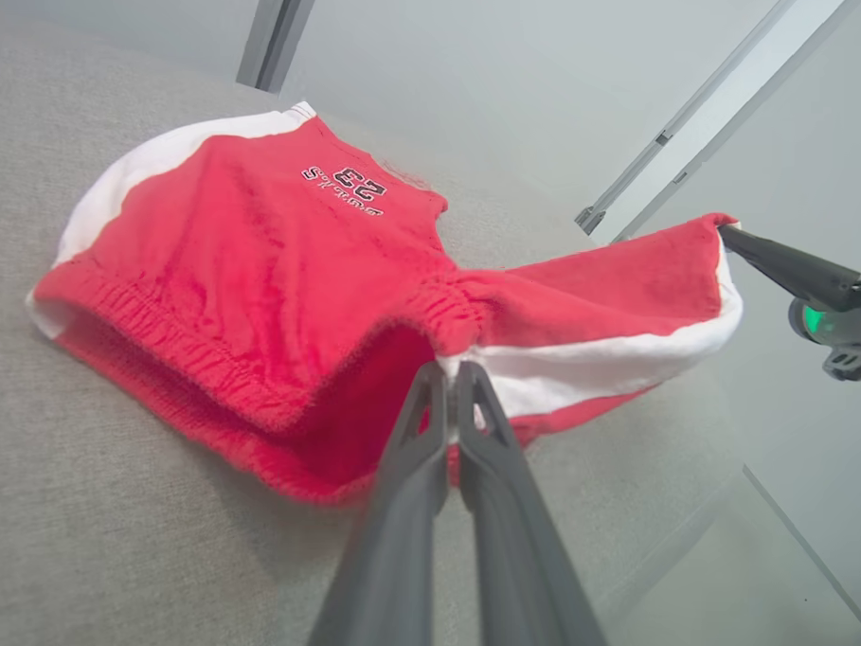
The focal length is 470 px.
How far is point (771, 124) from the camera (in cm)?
100.6
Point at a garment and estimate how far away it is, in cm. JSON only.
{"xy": [255, 289], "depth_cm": 21.4}
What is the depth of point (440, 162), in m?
0.562
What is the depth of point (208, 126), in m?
0.276
